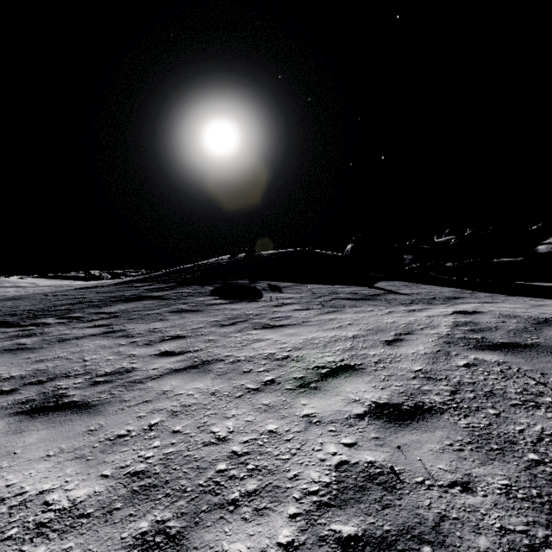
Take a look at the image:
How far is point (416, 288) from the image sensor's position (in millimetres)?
11906

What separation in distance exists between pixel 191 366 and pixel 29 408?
197 centimetres

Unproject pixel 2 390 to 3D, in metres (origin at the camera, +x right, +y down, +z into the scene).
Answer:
(-4.03, 1.68, 4.06)

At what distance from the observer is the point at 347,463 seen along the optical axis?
188 cm

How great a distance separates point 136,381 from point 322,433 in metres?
2.93

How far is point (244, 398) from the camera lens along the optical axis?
3.02 m

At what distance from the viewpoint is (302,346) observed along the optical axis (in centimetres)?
460

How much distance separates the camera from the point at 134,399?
3.34 metres

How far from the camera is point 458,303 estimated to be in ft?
28.0

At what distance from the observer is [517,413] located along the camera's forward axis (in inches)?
90.3

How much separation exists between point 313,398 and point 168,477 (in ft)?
4.75

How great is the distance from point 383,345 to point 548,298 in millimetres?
8825

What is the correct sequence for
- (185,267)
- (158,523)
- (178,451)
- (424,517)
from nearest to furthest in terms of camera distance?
(424,517) < (158,523) < (178,451) < (185,267)

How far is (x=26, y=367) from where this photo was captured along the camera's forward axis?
494 cm

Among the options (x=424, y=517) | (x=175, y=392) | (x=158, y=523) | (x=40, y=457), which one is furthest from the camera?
(x=175, y=392)

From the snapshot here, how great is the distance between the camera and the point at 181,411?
114 inches

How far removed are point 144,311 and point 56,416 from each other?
6.65 m

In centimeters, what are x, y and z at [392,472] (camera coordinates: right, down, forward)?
(76, 127, 179)

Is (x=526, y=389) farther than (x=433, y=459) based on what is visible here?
Yes

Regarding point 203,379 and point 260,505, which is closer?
point 260,505

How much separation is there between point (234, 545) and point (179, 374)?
284 cm

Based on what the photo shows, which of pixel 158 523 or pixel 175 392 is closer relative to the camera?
pixel 158 523

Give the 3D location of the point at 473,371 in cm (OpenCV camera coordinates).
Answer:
(219, 106, 306)
